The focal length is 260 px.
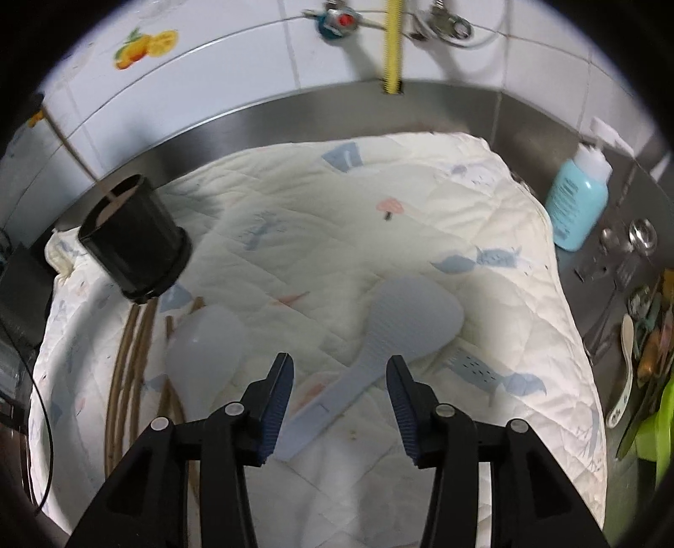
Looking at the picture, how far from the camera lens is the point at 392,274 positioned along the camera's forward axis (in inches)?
8.40

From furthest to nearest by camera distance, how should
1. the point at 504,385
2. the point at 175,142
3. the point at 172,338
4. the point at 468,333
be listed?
the point at 175,142, the point at 172,338, the point at 468,333, the point at 504,385

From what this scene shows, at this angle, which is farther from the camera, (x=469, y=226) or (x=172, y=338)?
(x=469, y=226)

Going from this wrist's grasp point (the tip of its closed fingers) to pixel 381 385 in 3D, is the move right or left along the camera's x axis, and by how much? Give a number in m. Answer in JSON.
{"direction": "right", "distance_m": 0.027}

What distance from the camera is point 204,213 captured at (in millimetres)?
307

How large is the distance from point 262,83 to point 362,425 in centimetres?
38.1

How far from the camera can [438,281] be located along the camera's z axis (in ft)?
0.662

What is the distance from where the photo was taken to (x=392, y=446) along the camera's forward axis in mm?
139

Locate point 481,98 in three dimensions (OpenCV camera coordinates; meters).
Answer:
(0.215, -0.289, 0.262)

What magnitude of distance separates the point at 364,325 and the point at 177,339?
6.64 inches

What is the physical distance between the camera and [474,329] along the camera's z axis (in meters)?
0.174

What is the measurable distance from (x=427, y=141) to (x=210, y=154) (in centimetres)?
29.3

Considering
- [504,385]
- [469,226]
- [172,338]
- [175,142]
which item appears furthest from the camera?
[175,142]

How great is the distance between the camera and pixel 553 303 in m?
0.174

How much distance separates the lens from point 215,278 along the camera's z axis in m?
0.239

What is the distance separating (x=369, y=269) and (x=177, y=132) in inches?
12.39

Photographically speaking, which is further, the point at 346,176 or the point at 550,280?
the point at 346,176

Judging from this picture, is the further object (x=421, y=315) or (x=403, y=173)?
(x=403, y=173)

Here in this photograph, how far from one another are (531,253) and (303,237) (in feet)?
0.738

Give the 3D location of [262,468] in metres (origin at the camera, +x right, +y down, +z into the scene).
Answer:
(-0.051, 0.119, 0.138)

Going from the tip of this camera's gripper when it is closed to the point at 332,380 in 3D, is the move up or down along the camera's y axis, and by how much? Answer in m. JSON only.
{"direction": "down", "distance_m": 0.025}

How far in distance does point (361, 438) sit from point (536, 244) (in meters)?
0.225

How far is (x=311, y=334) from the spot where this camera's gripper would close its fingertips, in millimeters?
67

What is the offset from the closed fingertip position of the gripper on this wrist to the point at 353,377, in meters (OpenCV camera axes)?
(0.009, 0.022, 0.040)

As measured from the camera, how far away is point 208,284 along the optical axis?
23.6 cm

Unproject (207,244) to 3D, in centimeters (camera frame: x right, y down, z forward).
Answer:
(-15.2, -5.4, 26.9)

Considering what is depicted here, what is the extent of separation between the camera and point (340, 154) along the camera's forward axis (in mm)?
289
